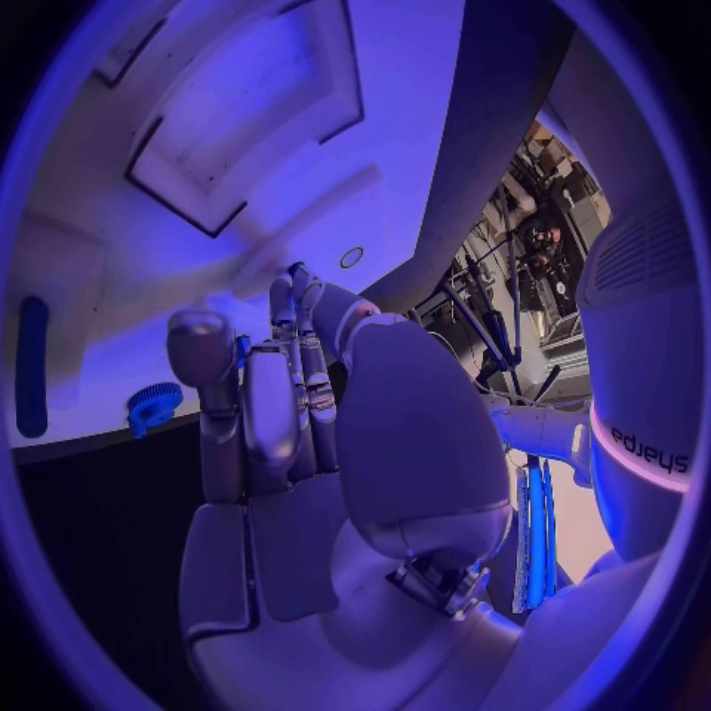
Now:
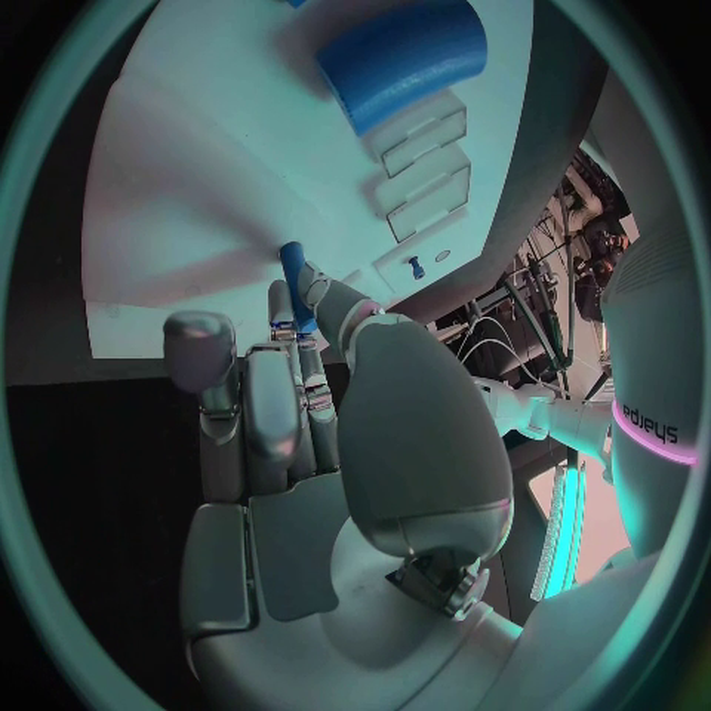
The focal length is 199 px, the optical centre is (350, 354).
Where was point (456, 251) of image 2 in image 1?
[378, 250]
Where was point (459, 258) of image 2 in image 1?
[385, 261]
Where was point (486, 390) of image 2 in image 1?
hidden
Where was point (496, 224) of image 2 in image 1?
[435, 209]
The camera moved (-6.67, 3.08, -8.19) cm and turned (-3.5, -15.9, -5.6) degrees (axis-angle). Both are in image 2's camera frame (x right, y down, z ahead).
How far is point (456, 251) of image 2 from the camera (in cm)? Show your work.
Match in image 1: (378, 250)
Lens distortion: too large to triangulate
Depth by eye ≈ 24.4 cm
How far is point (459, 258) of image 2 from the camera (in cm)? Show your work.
Match in image 1: (385, 261)
Lens distortion: too large to triangulate
Depth by eye ≈ 27.4 cm
